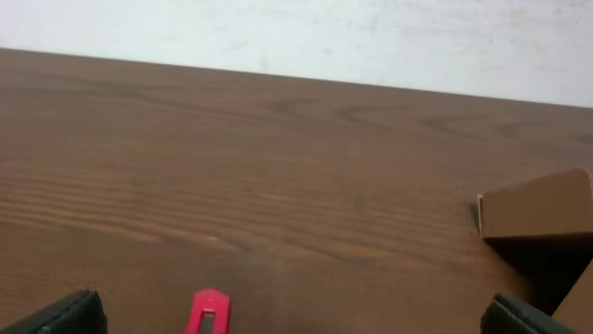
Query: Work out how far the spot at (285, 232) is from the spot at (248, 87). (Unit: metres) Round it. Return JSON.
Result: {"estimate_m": 0.28}
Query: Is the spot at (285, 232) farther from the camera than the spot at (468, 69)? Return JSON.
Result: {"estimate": false}
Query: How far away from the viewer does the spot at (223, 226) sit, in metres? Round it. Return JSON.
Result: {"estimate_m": 0.33}
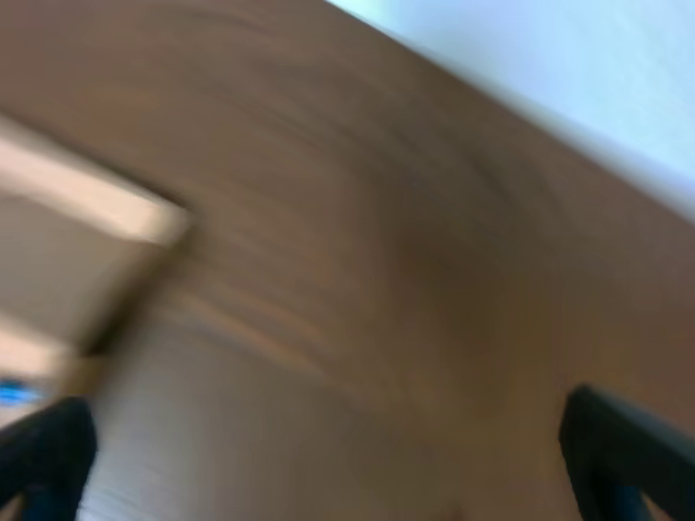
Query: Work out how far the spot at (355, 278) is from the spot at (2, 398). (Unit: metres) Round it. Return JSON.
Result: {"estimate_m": 0.29}
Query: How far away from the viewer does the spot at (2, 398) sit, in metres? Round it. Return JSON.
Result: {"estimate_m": 0.33}
